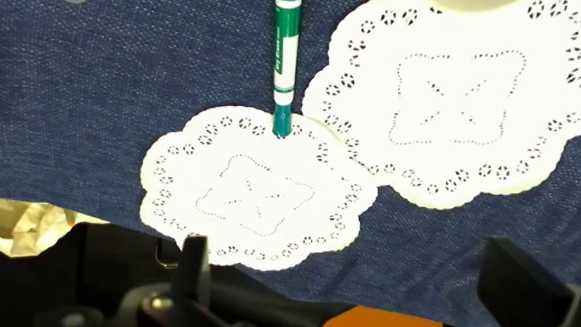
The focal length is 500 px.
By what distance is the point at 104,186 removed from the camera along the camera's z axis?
51.1 cm

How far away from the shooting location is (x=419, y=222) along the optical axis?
568 millimetres

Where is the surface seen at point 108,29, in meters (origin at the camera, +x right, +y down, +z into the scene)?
(-0.143, -0.105, 0.394)

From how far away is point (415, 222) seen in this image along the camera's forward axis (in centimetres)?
57.0

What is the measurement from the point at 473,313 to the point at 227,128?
456 mm

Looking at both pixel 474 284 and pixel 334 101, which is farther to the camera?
pixel 474 284

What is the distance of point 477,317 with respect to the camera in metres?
0.71

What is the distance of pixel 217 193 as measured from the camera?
524 millimetres

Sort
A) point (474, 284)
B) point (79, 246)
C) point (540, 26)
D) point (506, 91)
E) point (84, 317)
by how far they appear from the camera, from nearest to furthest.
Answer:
point (84, 317) < point (540, 26) < point (506, 91) < point (474, 284) < point (79, 246)

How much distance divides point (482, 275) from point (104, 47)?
34.4 centimetres

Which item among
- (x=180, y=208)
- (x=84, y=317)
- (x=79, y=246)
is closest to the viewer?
(x=84, y=317)

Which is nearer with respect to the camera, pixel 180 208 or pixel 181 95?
pixel 181 95

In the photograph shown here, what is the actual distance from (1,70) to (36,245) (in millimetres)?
357

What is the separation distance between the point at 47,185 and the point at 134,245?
1.03 meters

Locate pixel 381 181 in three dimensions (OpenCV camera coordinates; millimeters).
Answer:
(92, 18, 522)

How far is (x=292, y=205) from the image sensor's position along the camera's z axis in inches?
21.34

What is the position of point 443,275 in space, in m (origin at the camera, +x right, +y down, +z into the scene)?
(0.189, 0.141, 0.640)

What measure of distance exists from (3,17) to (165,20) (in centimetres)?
12.4

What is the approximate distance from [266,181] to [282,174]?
0.062 ft

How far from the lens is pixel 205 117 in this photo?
457 mm

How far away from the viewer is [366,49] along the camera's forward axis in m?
0.42

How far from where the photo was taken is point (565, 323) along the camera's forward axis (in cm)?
10.5

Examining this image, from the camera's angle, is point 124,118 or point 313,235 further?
point 313,235
